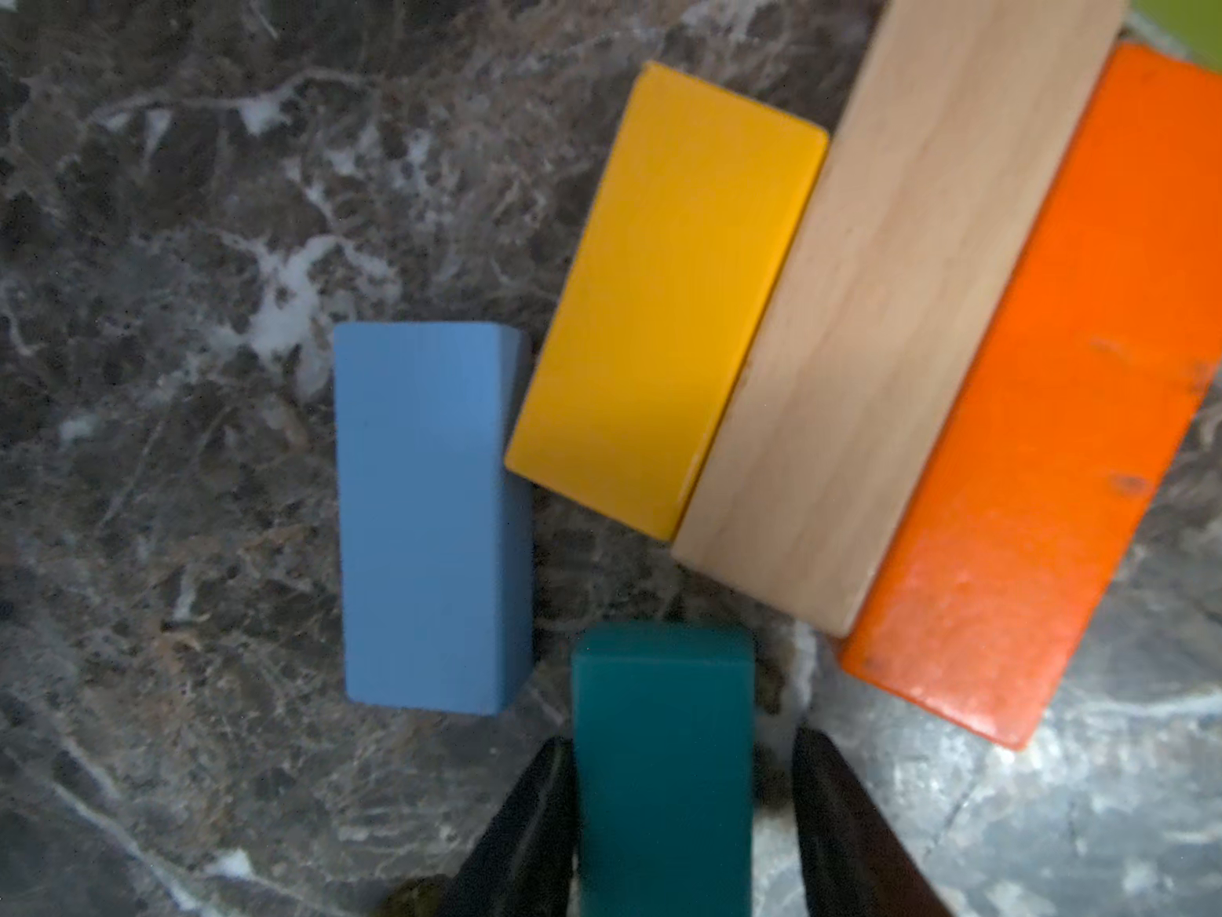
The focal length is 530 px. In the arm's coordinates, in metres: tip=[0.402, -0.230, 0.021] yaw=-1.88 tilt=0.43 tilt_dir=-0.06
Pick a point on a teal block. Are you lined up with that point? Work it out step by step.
Teal block: at (664, 776)
Spot straight below the gripper: (677, 756)
Offset right in the image ≈ 0.000 m
Offset up in the image ≈ 0.003 m
Image right, in the arm's axes = (cos(yaw), sin(yaw)) = (cos(-1.88), sin(-1.88)) = (-0.304, -0.953)
Image up, in the arm's axes = (-sin(yaw), cos(yaw)) = (0.953, -0.304)
Move = offset right × image right + offset up × image up = 0.000 × (-0.304, -0.953) + 0.003 × (0.953, -0.304) = (0.003, -0.001) m
New position = tip + move = (0.402, -0.230) + (0.003, -0.001) = (0.405, -0.231) m
Length of the move = √(0.003² + (-0.001)²) = 0.003 m
Lined up (within 0.02 m)? 0.003 < 0.02, so yes
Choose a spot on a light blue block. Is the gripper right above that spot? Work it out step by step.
Light blue block: at (426, 515)
Spot straight below the gripper: (677, 756)
Offset right in the image ≈ -0.039 m
Offset up in the image ≈ 0.042 m
Image right, in the arm's axes = (cos(yaw), sin(yaw)) = (cos(-1.88), sin(-1.88)) = (-0.304, -0.953)
Image up, in the arm's axes = (-sin(yaw), cos(yaw)) = (0.953, -0.304)
Move = offset right × image right + offset up × image up = -0.039 × (-0.304, -0.953) + 0.042 × (0.953, -0.304) = (0.052, 0.024) m
New position = tip + move = (0.402, -0.230) + (0.052, 0.024) = (0.454, -0.206) m
Length of the move = √(0.052² + 0.024²) = 0.057 m
Lined up (within 0.02 m)? 0.057 ≥ 0.02, so no
